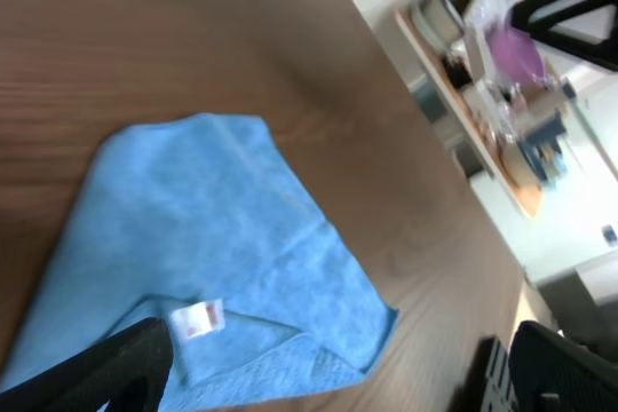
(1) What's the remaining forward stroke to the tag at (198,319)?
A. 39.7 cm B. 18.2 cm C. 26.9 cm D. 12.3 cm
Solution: D
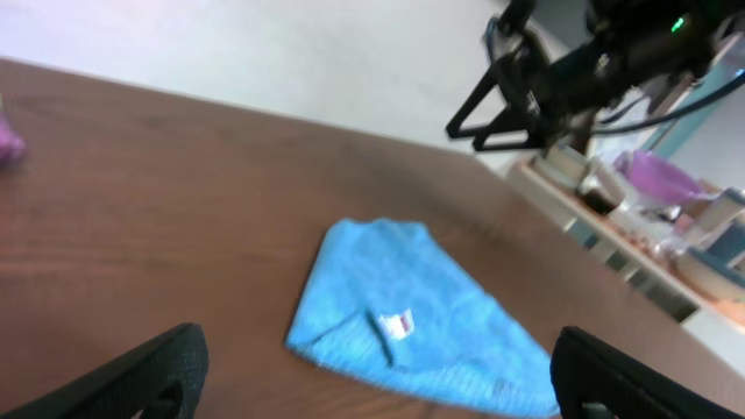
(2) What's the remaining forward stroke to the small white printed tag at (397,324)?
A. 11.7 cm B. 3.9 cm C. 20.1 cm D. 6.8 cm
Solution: C
